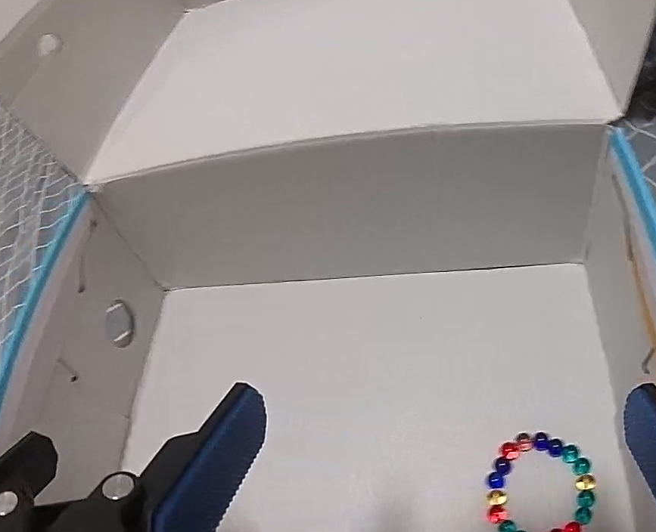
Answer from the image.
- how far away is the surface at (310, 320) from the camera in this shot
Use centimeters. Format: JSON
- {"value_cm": 31.5}
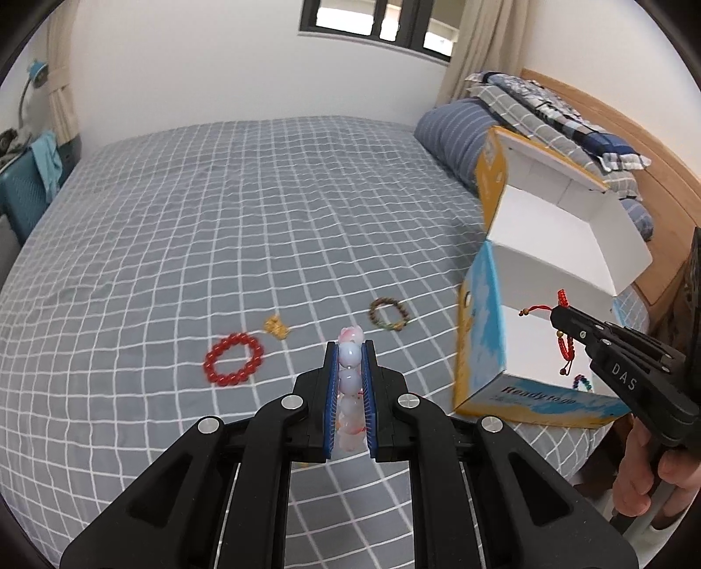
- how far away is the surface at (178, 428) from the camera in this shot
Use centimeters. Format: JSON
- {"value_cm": 22.5}
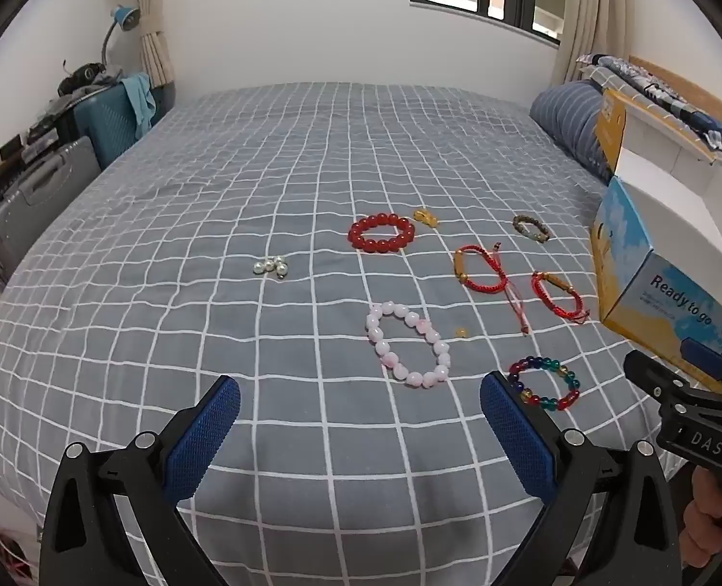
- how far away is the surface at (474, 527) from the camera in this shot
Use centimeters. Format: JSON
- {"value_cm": 13.3}
